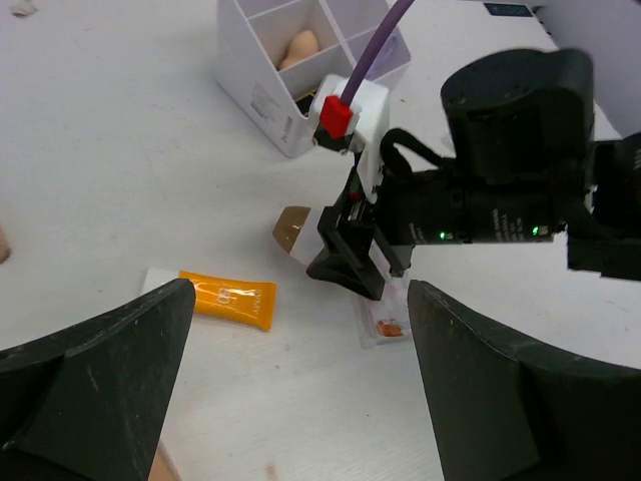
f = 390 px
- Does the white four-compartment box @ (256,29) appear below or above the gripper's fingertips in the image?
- Above
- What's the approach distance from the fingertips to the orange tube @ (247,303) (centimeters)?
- About 10.4 cm
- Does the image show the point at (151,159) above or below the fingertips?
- Above
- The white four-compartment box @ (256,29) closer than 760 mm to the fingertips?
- Yes
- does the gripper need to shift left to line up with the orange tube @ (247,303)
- Yes
